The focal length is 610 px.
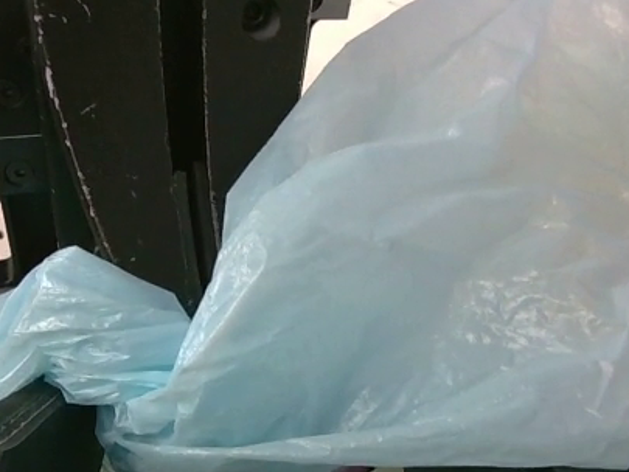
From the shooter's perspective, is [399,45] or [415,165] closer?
[415,165]

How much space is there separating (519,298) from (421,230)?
1.8 centimetres

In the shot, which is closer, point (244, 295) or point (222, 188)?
point (244, 295)

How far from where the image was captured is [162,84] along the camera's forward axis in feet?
0.361

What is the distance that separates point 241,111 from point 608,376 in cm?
7.6

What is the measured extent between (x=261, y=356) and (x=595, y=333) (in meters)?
0.048

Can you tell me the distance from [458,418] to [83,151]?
77 mm

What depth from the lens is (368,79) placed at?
0.123m

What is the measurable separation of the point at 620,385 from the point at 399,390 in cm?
2.9

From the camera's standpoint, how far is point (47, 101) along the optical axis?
0.109m

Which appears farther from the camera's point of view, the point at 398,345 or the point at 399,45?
the point at 399,45

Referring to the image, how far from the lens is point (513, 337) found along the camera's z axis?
0.091 metres

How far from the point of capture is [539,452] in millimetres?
82

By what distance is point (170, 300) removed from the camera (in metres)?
0.110

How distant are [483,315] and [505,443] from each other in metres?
0.020

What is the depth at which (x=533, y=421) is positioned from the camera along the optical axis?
0.082 meters

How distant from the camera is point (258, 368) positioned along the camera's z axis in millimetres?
92

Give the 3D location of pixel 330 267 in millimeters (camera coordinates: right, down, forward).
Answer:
(2, 5, 96)

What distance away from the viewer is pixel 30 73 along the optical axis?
11.5cm

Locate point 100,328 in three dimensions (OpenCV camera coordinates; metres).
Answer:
(-0.037, 0.016, 0.102)

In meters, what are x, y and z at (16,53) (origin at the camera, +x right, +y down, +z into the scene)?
(-0.056, -0.034, 0.112)
